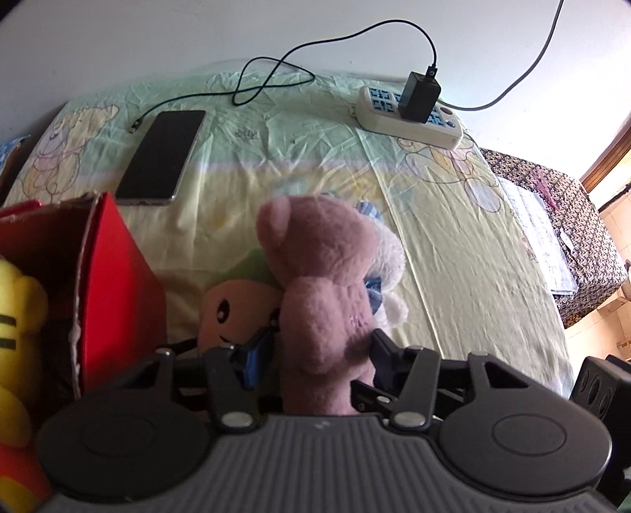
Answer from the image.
Q: Is the fluffy pink plush bear nearer the camera than the spot at (438, 161) is? Yes or no?
A: yes
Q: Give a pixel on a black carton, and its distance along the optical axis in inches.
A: not in this picture
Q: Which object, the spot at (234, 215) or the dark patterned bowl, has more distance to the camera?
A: can't see any dark patterned bowl
